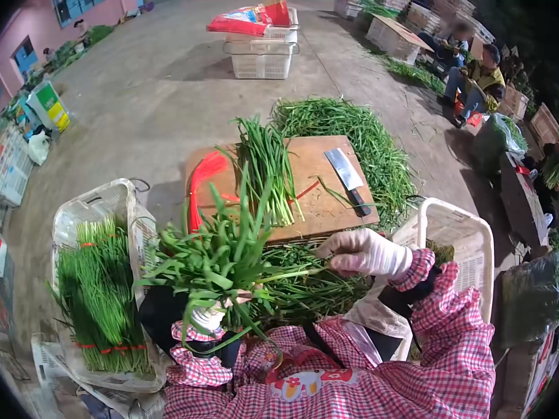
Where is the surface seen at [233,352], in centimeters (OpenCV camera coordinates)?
(-8.3, 25.9, 32.1)

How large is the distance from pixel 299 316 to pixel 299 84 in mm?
1486

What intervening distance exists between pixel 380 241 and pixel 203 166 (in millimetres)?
590

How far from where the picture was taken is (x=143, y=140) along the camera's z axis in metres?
1.049

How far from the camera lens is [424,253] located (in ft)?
0.877

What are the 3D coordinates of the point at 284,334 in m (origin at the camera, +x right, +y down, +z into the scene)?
(0.014, 0.345, 0.521)

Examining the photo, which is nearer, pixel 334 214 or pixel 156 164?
pixel 334 214

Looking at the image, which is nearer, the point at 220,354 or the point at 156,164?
the point at 220,354

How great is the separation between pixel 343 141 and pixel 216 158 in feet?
1.557

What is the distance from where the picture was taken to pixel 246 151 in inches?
27.85

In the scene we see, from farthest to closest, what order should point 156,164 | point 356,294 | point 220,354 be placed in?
point 156,164 > point 356,294 > point 220,354

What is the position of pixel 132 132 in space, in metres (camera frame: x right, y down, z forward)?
(-0.875, -0.452, 1.002)

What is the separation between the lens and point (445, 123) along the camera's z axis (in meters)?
1.393

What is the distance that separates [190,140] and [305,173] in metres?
0.769

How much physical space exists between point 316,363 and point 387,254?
0.894 feet

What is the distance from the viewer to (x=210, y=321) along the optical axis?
0.303m

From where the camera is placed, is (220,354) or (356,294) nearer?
(220,354)

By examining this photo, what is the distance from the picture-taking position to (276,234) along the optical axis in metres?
0.622

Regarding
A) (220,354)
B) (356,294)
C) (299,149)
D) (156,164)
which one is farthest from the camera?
(156,164)

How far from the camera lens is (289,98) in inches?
51.20

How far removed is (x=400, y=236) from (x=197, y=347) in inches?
30.93

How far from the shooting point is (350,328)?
45.7 cm

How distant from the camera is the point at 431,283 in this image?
0.254m
